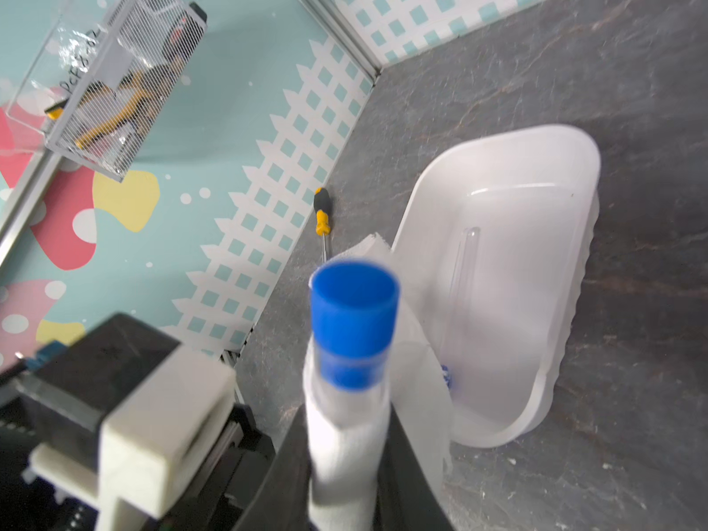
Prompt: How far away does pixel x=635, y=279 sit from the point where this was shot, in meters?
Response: 0.231 meters.

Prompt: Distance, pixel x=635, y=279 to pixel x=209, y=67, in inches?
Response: I get 27.0 inches.

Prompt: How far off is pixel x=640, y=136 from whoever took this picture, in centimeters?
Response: It's about 26.3 centimeters away.

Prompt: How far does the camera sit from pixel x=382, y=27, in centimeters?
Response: Somewhere near 62.1 centimeters.

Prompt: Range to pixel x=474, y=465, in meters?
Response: I'd say 0.258 meters.

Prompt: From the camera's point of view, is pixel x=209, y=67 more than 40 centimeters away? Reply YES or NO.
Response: YES

